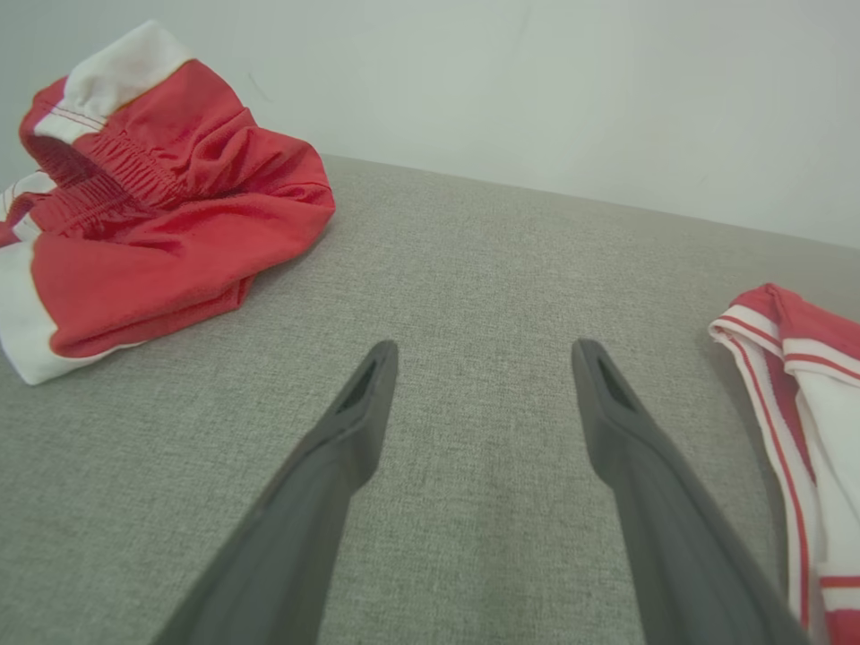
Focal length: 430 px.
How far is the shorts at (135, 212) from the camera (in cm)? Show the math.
Actual span ~ 12.7 cm
Endpoints: (54, 83), (203, 320)
Apparent span = sqrt((203 - 54)**2 + (320 - 83)**2) = 280 px
Depth = focal length * actual span / apparent span = 430 * 12.7 / 280 = 19.5 cm
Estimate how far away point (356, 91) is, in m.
0.53
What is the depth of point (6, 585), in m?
0.12
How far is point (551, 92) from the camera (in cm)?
51.3
